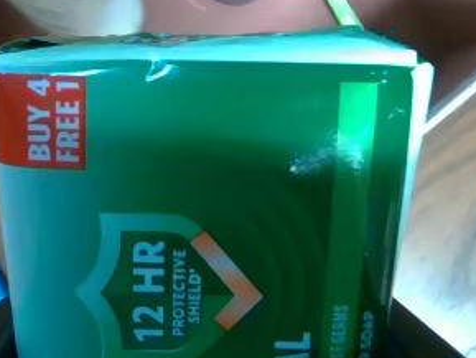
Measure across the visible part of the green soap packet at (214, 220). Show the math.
Actual size ≈ 5.0 cm
Endpoints: (2, 220), (404, 220)
Size in pixels = 404 − 2 = 402 px
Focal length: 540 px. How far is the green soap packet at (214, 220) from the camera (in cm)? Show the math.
Distance = focal length × actual size ÷ size in pixels = 540 × 5.0 ÷ 402 = 6.7 cm
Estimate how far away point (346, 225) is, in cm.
6.4
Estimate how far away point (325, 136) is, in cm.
6.2
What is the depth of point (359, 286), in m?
0.066
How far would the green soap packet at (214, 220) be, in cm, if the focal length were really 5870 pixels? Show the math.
Distance = focal length × actual size ÷ size in pixels = 5870 × 5.0 ÷ 402 = 73.0 cm
